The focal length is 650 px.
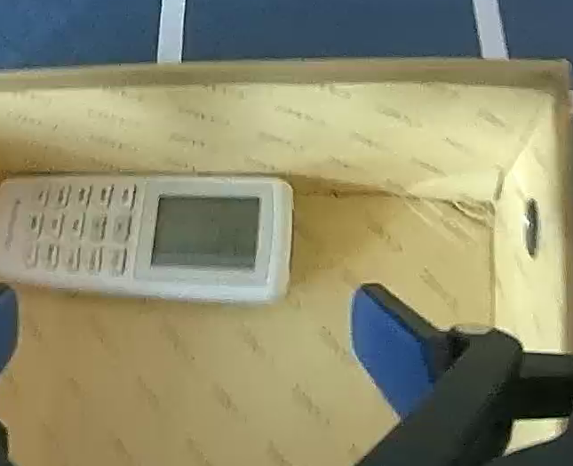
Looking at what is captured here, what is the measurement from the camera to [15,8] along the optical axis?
32.4 centimetres

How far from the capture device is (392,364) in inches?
4.62

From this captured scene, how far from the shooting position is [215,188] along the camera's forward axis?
10.28 inches

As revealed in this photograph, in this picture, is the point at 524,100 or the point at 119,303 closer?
the point at 524,100

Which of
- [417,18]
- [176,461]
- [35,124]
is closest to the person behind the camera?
[35,124]

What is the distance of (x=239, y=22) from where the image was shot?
1.007 ft

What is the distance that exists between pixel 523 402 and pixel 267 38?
244mm

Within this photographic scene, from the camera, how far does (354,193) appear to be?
27.5cm

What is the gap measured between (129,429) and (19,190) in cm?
11.3

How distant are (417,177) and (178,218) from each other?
9.5cm

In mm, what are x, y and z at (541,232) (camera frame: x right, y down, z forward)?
(79, 2, 194)

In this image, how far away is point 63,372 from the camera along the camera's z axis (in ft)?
0.880

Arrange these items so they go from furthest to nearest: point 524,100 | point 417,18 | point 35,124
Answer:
point 417,18
point 35,124
point 524,100

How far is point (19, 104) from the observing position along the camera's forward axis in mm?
204

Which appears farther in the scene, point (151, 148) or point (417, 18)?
point (417, 18)

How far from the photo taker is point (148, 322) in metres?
0.270

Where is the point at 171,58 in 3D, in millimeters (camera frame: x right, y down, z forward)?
(-55, -84, 307)

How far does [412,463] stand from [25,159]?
22.9 centimetres

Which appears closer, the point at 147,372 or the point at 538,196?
the point at 538,196

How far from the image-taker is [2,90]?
19.6 centimetres

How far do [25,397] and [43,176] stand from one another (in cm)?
9.8

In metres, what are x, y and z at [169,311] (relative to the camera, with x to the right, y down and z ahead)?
(-0.048, 0.033, 0.270)

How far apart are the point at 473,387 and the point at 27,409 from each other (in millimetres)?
233
